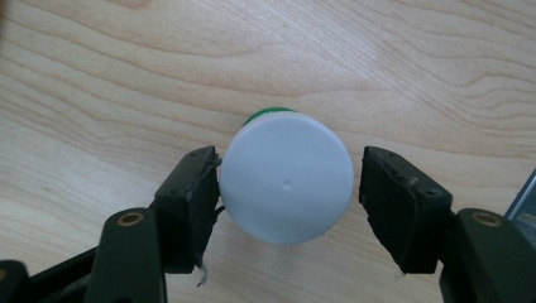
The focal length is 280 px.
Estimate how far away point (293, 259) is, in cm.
14.7
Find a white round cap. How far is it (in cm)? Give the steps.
Location: (287, 172)
Endpoints: (228, 149), (345, 208)
Span in pixels = √((345 − 228)² + (208 − 149)²) = 131 px
Physical span ≈ 3.9 cm
Distance from the camera = focal length × physical span ÷ span in pixels = 280 × 3.9 ÷ 131 = 8.3 cm
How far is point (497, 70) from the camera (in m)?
0.13
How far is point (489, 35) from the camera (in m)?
0.12
